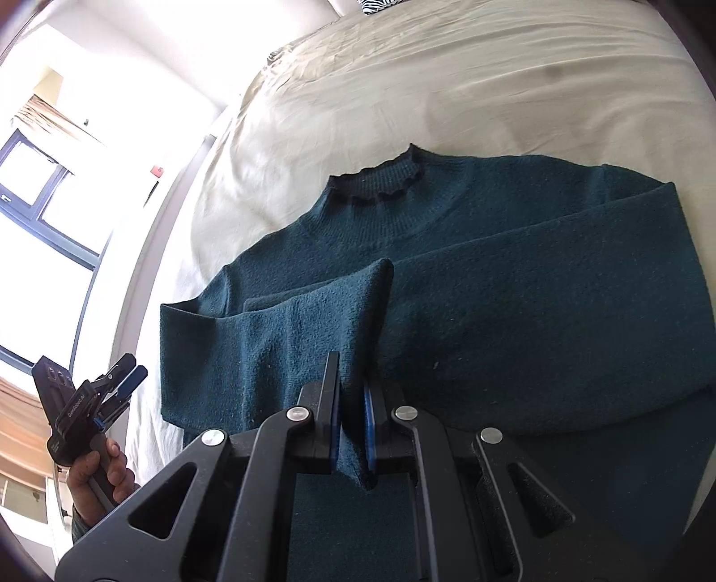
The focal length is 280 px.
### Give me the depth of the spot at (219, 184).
about 494 mm

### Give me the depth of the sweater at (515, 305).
about 150 mm

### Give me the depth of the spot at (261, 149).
about 467 mm

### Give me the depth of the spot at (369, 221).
about 247 mm

